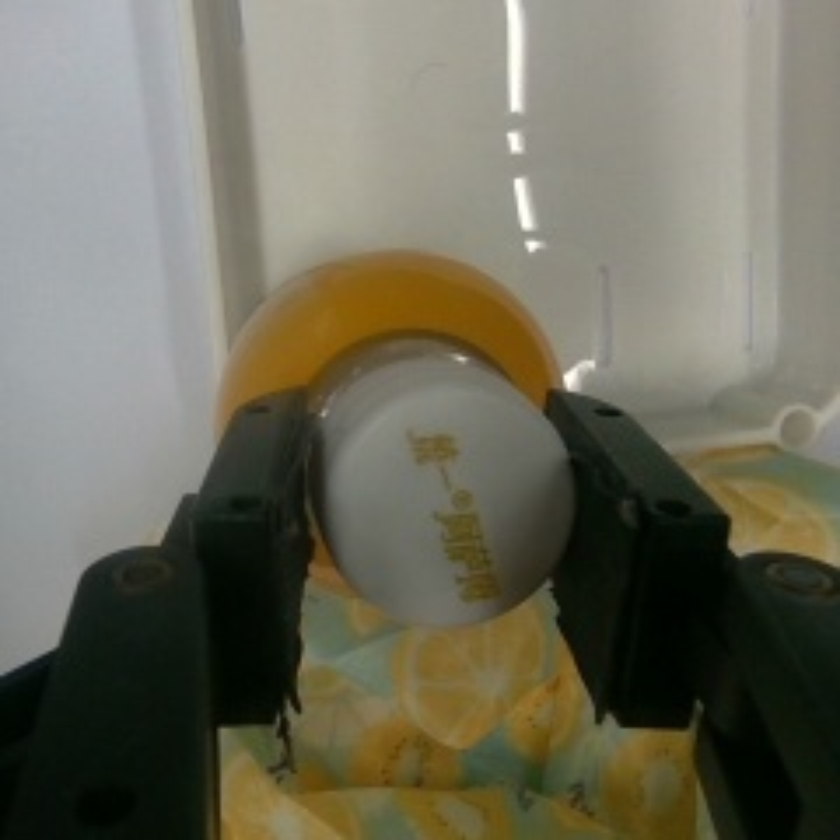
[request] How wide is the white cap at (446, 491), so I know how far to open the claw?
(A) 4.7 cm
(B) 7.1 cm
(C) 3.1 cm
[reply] (C)
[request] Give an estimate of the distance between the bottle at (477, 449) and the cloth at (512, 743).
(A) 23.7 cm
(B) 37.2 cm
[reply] (A)
